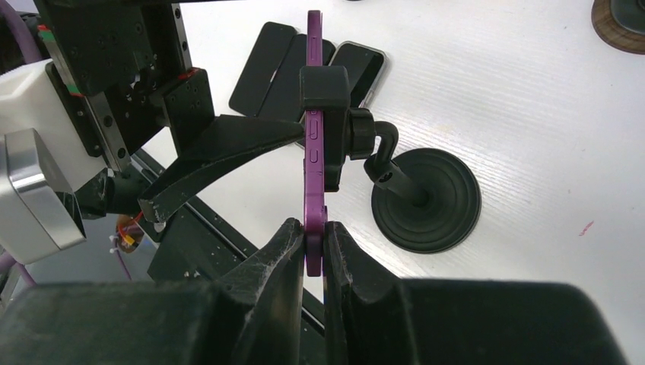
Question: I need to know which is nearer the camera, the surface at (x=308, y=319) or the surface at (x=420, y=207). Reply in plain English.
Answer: Pretty sure it's the surface at (x=420, y=207).

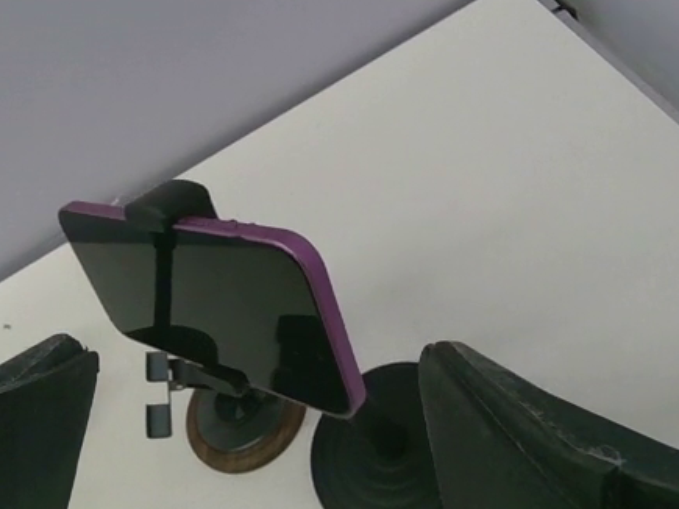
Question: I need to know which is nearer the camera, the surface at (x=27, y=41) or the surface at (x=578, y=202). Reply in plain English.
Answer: Pretty sure it's the surface at (x=578, y=202).

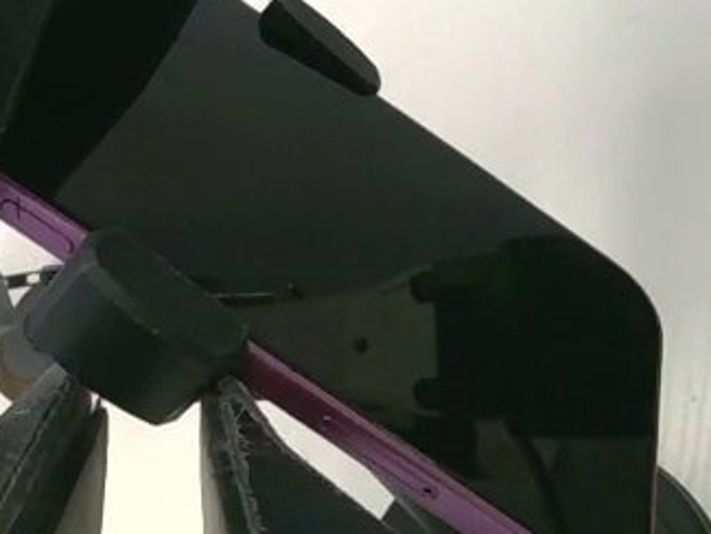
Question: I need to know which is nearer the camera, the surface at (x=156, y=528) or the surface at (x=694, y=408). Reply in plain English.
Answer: Pretty sure it's the surface at (x=156, y=528).

